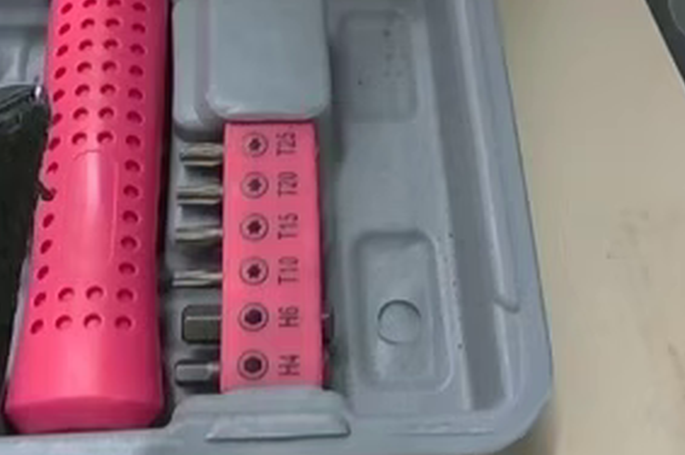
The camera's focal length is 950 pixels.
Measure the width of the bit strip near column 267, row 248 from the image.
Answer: About 16mm.
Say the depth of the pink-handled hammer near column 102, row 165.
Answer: The pink-handled hammer near column 102, row 165 sits about 156mm away.
